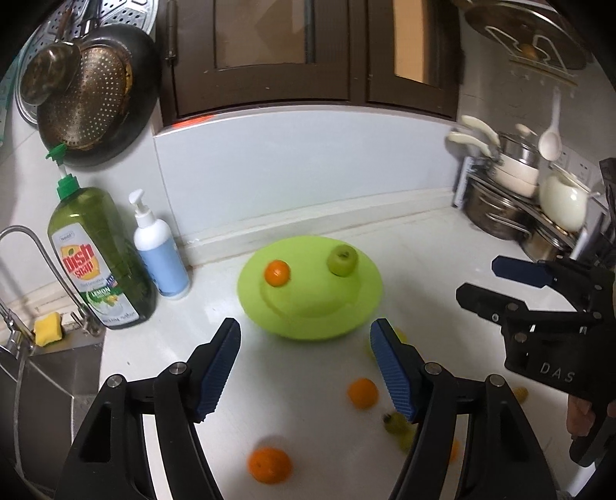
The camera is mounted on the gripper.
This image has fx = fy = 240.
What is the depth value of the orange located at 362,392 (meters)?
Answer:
0.216 meters
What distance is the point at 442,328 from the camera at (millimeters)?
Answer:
300 millimeters
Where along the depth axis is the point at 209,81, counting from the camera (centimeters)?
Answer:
29.4 centimeters
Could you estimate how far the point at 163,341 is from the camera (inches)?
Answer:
11.3 inches
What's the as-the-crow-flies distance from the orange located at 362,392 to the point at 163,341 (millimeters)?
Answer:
278 millimeters
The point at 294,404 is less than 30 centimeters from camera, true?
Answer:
yes
